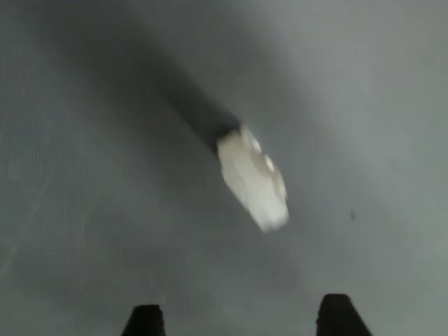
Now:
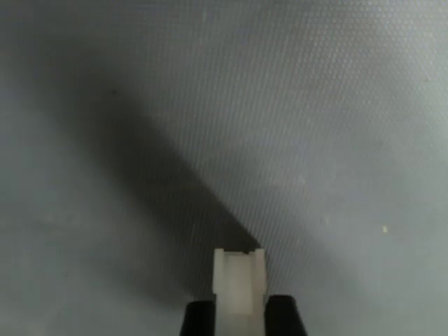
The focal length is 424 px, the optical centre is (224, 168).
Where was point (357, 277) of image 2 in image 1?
[315, 160]
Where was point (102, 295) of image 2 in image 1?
[132, 178]
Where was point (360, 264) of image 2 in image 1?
[316, 148]
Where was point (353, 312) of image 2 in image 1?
[313, 190]
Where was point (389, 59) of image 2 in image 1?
out of view
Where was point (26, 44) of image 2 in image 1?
out of view
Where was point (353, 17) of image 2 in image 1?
out of view
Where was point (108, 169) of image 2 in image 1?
[141, 73]
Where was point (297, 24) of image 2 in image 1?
out of view
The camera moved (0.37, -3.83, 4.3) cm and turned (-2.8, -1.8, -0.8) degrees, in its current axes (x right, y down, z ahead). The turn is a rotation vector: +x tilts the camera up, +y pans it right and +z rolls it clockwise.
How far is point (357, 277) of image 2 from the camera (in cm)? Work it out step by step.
Same point in image 1: (315, 160)
Lens distortion: small
Corrected for the turn = (315, 160) rotated by (2.8, 1.8, 0.8) degrees = (329, 140)
Shift in y = 140 − 277 = -137 px
Pixels from centre = 140 − 168 = -28 px
Depth = (focal length × move down − pixels from centre × move ahead) ÷ shift = (424 × (-3.83) − (-28) × 4.3) ÷ (-137) = (-1623.92 − (-120.4)) ÷ (-137) = -1503.52 ÷ (-137) = 11.0 cm
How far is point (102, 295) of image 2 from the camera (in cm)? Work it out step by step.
Same point in image 1: (132, 178)
Lens distortion: small
Corrected for the turn = (132, 178) rotated by (2.8, 1.8, 0.8) degrees = (146, 156)
Shift in y = 156 − 295 = -139 px
Pixels from centre = 156 − 168 = -12 px
Depth = (focal length × move down − pixels from centre × move ahead) ÷ shift = (424 × (-3.83) − (-12) × 4.3) ÷ (-139) = (-1623.92 − (-51.6)) ÷ (-139) = -1572.32 ÷ (-139) = 11.3 cm
